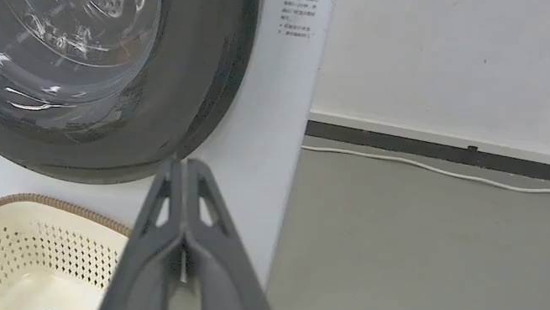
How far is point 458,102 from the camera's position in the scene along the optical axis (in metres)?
0.993

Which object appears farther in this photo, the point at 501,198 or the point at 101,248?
the point at 501,198

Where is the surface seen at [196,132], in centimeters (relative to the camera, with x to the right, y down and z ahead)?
(-8.0, -2.3, 41.5)

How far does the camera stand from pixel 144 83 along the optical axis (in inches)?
16.35

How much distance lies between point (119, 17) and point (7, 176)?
0.340 m

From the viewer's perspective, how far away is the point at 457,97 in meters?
0.987

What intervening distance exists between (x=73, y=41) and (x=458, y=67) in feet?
2.569

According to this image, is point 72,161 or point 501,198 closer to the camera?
point 72,161

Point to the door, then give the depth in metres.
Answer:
[43, 0], 0.439 metres

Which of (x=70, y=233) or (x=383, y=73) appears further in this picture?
(x=383, y=73)

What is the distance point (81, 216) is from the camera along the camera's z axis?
0.565 meters

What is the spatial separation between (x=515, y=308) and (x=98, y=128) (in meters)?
0.724

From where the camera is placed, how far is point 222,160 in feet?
1.605

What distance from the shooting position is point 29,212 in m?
0.570

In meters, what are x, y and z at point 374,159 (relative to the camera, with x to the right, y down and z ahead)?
(0.229, 0.010, 1.059)

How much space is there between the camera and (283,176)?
0.490 metres

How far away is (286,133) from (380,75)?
586mm

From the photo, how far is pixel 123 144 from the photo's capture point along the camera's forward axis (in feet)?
1.468
